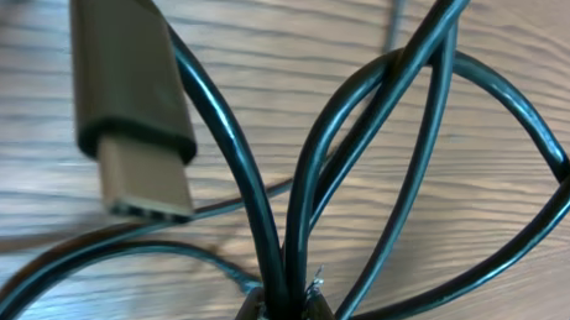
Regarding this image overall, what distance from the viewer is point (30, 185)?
14.2 centimetres

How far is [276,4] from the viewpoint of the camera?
0.181 metres

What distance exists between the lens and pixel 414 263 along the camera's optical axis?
28.1cm

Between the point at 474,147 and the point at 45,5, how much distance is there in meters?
0.273

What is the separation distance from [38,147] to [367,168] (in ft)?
0.537

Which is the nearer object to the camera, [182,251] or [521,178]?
[182,251]

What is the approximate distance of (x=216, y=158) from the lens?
0.591ft

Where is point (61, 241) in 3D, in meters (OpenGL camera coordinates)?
(-0.084, -0.031, -0.151)

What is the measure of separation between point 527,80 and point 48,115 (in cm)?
33.0

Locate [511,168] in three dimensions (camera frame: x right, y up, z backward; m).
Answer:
(0.190, -0.007, -0.329)

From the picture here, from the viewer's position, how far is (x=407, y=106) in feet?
0.795

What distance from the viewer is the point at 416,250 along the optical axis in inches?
10.94

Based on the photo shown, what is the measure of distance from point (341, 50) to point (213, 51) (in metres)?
0.071

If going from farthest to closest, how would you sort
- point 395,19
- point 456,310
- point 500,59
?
1. point 456,310
2. point 500,59
3. point 395,19

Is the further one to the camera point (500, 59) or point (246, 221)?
point (500, 59)

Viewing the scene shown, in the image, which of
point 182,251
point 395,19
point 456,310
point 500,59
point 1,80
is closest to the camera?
point 1,80

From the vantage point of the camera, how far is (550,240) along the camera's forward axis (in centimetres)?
41.1

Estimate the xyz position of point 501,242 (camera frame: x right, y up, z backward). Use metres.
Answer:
(0.193, -0.074, -0.349)

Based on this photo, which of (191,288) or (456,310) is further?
(456,310)

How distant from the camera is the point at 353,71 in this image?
213 mm

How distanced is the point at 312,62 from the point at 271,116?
3.4cm

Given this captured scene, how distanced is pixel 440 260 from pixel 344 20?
19.6 cm

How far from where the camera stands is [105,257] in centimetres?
16.1
